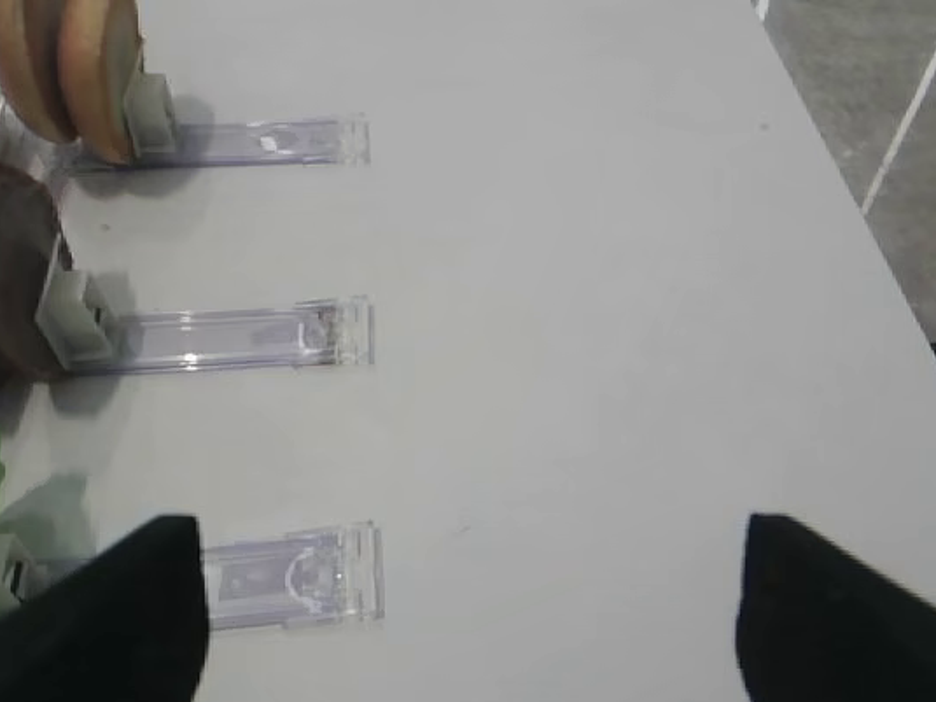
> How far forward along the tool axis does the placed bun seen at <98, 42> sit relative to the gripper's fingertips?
That'd be 33.7 centimeters.
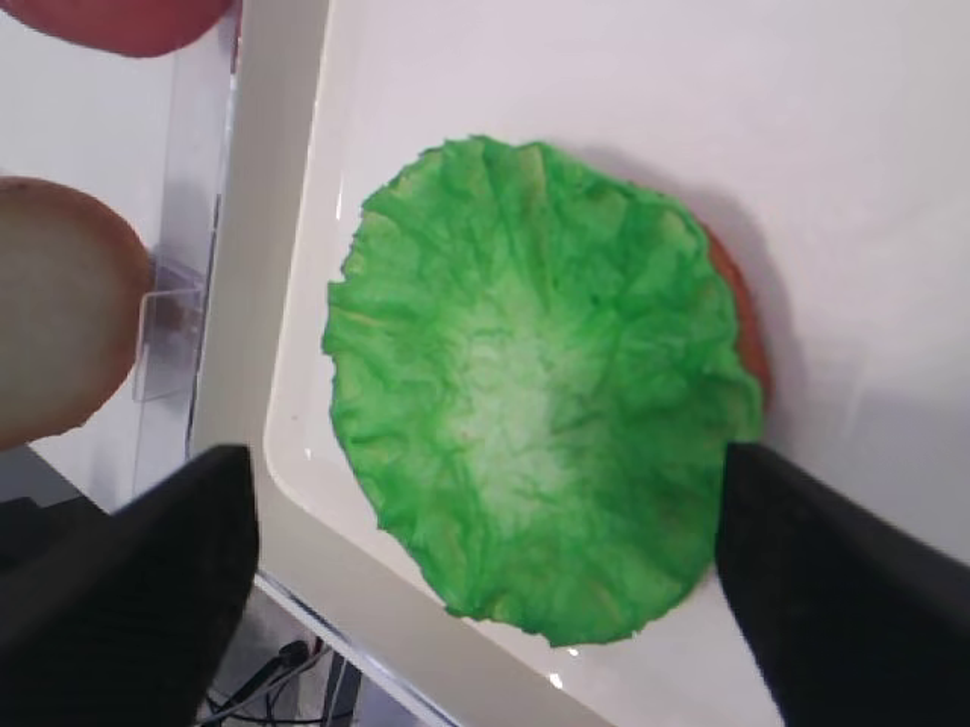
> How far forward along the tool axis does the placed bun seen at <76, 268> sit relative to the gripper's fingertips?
That'd be 14.4 centimeters.
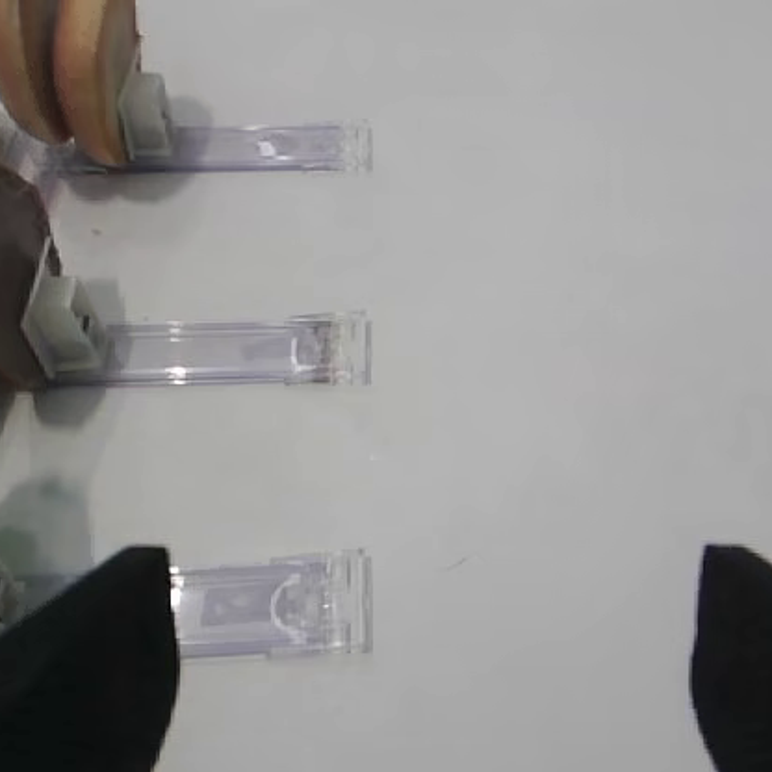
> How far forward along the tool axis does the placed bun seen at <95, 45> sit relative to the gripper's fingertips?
That'd be 34.4 centimeters.
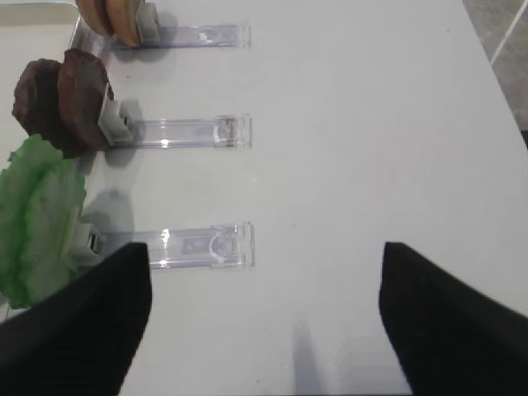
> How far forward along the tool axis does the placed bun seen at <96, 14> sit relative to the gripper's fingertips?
That'd be 34.2 centimeters.
